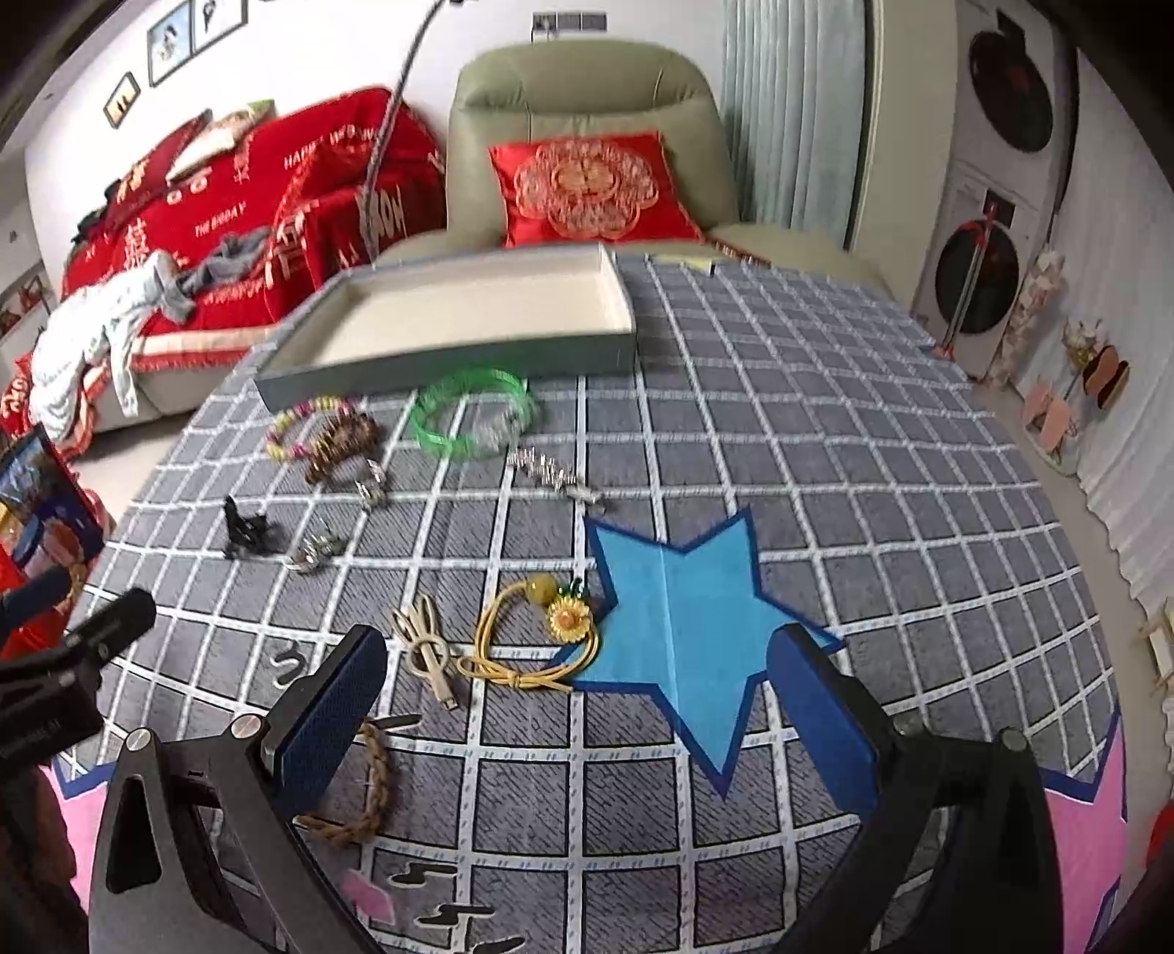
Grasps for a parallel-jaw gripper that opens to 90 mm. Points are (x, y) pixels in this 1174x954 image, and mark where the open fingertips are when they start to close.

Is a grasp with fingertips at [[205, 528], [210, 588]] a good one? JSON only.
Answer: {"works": false, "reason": "misses"}

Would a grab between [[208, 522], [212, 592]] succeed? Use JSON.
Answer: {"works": false, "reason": "misses"}

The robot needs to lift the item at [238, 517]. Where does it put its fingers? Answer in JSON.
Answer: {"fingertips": [[249, 498], [254, 570]]}

